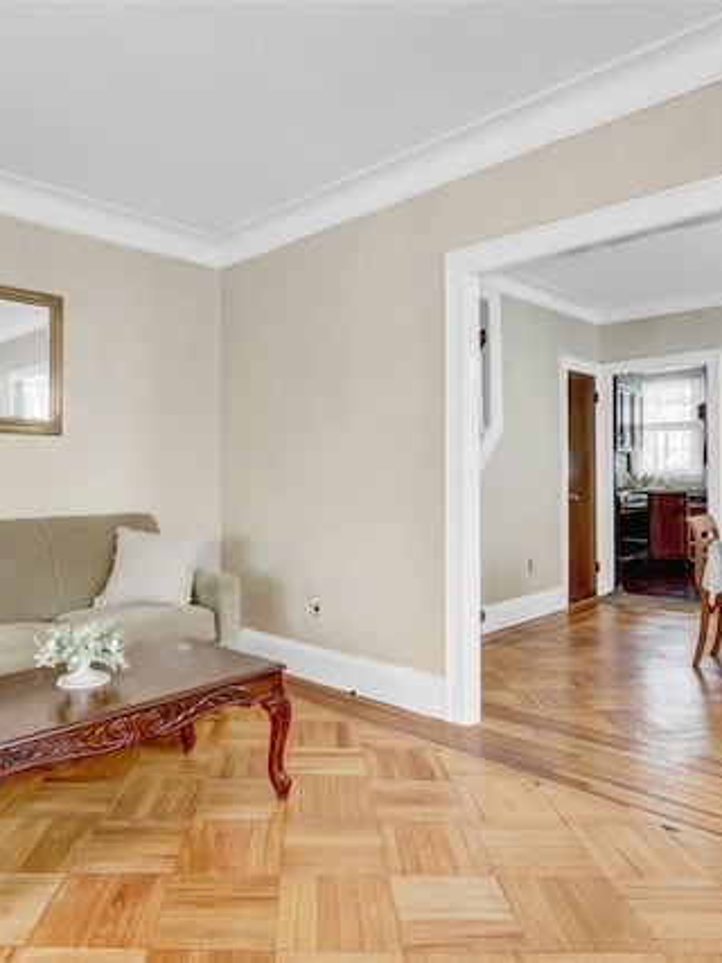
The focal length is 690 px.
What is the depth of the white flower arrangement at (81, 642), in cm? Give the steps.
Edge pixels: (37, 644), (127, 648)
Physical size: about 29.1 cm
Size in the image = sqrt((127 - 37)^2 + (648 - 644)^2) = 90 px
Depth = focal length * physical size / size in the image = 690 * 29.1 / 90 = 223.1 cm
